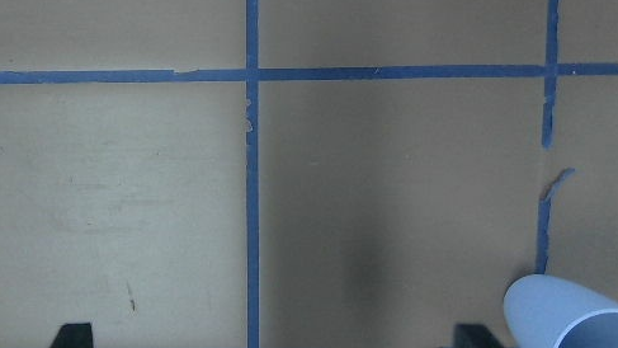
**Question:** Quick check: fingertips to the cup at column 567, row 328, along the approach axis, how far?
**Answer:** about 222mm

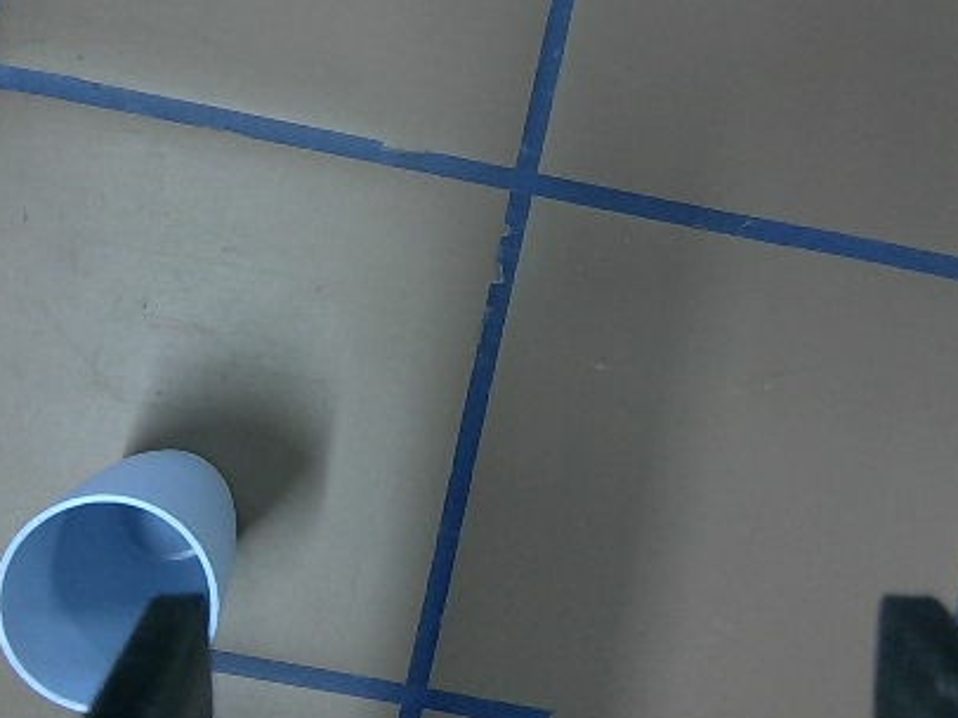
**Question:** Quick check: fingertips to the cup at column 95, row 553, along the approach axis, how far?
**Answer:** about 280mm

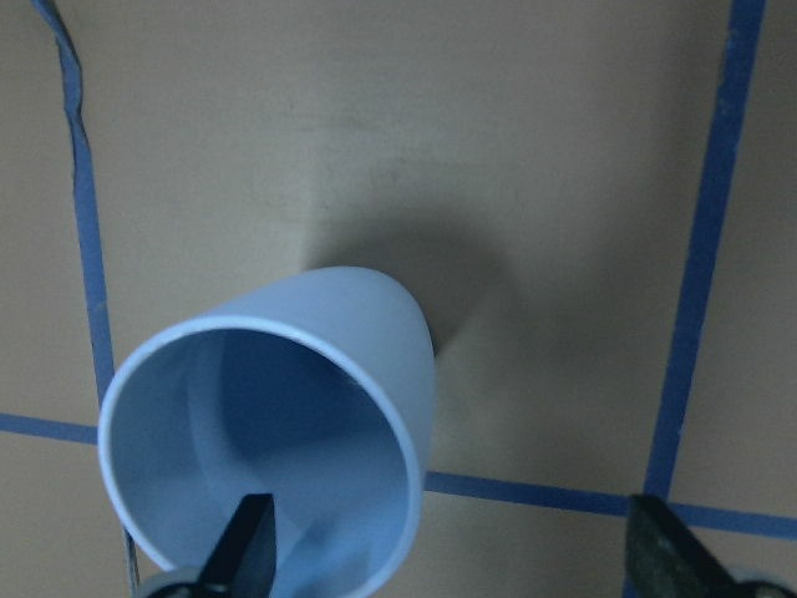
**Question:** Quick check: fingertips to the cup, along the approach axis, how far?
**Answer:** about 57mm

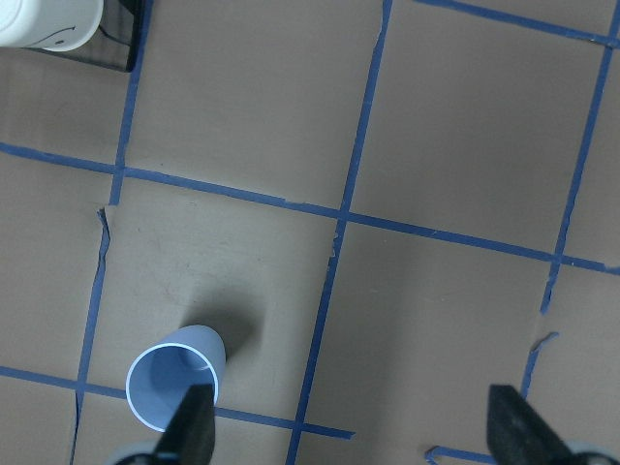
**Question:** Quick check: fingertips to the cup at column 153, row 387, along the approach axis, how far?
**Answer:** about 245mm

